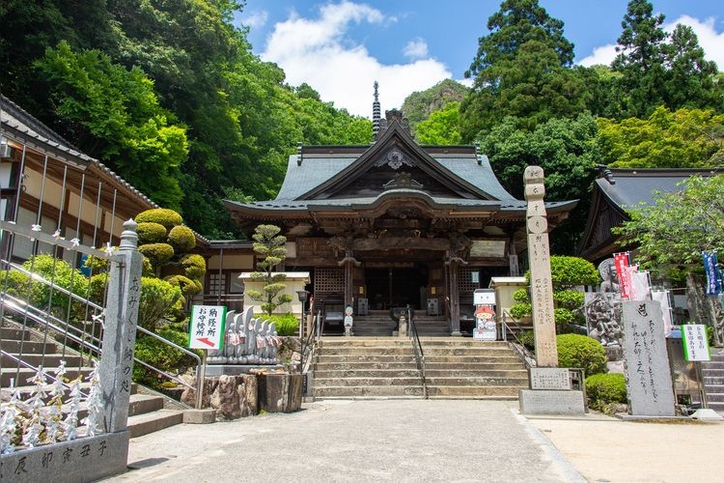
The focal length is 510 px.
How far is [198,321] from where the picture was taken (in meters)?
7.46

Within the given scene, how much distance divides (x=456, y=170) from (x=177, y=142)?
12.4m

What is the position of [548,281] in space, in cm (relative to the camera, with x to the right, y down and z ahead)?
(360, 77, 979)

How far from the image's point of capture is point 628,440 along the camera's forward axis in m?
6.40

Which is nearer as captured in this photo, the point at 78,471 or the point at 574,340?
the point at 78,471

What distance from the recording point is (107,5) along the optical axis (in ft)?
75.7

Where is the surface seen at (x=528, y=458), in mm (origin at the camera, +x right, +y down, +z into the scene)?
(1676, 2181, 5117)

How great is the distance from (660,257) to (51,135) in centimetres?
1791

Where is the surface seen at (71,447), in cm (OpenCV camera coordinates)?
(-210, 149, 368)

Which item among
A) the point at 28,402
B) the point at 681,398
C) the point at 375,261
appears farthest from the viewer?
the point at 375,261

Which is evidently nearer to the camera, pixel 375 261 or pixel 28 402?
pixel 28 402

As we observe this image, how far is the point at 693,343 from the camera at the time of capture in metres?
9.39

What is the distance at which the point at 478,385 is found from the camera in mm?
12055

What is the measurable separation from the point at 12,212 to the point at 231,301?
9449 mm

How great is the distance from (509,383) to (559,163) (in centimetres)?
1849

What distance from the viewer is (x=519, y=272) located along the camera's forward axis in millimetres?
19094

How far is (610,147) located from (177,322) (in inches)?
1007

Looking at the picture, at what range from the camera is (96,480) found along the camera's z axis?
3.90m

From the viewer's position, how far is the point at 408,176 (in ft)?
62.4

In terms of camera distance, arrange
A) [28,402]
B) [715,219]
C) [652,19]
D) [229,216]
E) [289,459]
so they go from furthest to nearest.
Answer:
[652,19]
[229,216]
[715,219]
[289,459]
[28,402]

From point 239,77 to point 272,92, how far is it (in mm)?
5778

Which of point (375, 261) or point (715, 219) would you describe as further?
point (375, 261)

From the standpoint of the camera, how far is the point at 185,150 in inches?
829
